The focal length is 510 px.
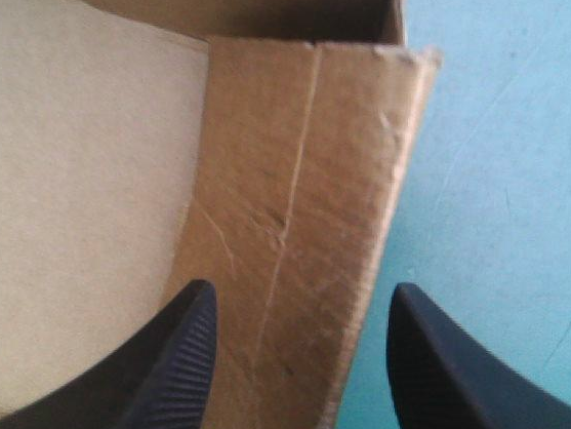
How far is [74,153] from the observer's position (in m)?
0.198

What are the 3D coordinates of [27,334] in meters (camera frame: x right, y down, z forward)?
(-0.103, 0.047, 0.209)

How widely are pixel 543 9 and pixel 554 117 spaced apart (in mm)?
40

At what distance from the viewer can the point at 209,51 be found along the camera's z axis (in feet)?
0.609

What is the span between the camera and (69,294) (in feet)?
0.677

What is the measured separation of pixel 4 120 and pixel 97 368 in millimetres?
151

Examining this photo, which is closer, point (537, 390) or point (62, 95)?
point (537, 390)

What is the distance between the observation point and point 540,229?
197 millimetres

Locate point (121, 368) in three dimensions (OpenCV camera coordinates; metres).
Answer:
(-0.026, 0.024, 0.082)

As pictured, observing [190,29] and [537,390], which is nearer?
[537,390]

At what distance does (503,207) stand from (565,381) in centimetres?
7.4

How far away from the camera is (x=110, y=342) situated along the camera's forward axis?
0.209m

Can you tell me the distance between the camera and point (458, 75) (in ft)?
0.619

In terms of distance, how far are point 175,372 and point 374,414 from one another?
0.472 feet

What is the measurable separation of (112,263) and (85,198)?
2.7cm

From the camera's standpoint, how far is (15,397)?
21.4cm

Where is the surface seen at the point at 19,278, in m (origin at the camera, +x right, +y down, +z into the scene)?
(-0.105, 0.025, 0.207)

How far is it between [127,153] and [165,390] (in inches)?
5.17

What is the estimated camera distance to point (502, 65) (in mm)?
187

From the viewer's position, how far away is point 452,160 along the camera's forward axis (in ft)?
0.636
